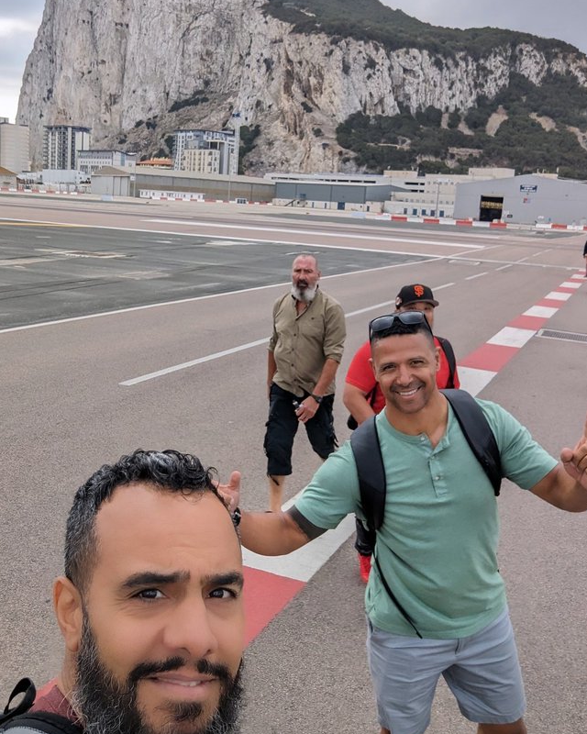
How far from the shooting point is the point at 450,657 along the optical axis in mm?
2494

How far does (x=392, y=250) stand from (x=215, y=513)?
32.3 meters

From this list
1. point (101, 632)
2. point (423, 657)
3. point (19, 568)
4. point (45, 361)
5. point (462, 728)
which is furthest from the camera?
point (45, 361)

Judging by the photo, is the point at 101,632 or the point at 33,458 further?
the point at 33,458

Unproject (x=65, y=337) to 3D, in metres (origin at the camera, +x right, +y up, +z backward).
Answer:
(-3.47, 0.46, -10.72)

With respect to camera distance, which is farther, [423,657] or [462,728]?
[462,728]

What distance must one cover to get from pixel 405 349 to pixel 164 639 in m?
1.61

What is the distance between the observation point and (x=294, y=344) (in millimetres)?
5217

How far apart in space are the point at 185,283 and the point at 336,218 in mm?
50220

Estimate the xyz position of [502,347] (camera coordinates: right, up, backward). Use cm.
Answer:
(356, 35, -1239)

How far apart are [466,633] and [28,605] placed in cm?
246

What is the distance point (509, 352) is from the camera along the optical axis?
12.0m

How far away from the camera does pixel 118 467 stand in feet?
4.56

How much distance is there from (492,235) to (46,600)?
54234mm

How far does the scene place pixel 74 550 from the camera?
52.9 inches

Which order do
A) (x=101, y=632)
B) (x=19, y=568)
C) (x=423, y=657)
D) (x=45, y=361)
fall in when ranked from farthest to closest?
(x=45, y=361), (x=19, y=568), (x=423, y=657), (x=101, y=632)

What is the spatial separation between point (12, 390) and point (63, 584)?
7.10 metres

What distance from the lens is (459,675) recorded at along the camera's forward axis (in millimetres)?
2568

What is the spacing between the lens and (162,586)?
126cm

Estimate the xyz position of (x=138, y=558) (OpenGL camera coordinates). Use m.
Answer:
(-0.28, -0.34, -1.27)

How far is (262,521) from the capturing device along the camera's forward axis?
2.44 metres

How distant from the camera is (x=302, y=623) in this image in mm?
3910

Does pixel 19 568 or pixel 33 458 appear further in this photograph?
pixel 33 458
